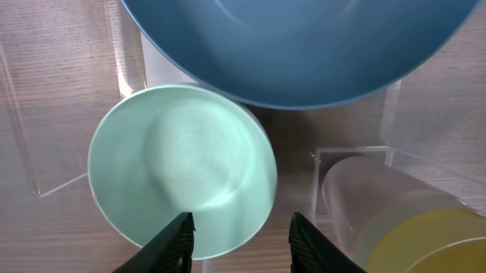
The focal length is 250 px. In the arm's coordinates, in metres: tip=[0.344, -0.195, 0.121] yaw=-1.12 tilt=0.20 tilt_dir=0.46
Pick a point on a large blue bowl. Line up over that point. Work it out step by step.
Large blue bowl: pixel (287, 54)
Where the gripper would land: (243, 144)
Offset right in the image ≈ 0.030 m
Offset up in the image ≈ 0.070 m
Image right, in the arm's axes = (cos(yaw), sin(yaw)) = (cos(-1.12), sin(-1.12)) = (0.436, -0.900)
Image up, in the arm's axes = (-sin(yaw), cos(yaw)) = (0.900, 0.436)
Move = offset right × image right + offset up × image up = 0.030 × (0.436, -0.900) + 0.070 × (0.900, 0.436) = (0.076, 0.004) m
Target = tip + move = (0.344, -0.195) + (0.076, 0.004) = (0.420, -0.191) m
Distance to move = √(0.076² + 0.004²) = 0.076 m
Already lined up (within 0.02 m)? 0.076 ≥ 0.02, so no
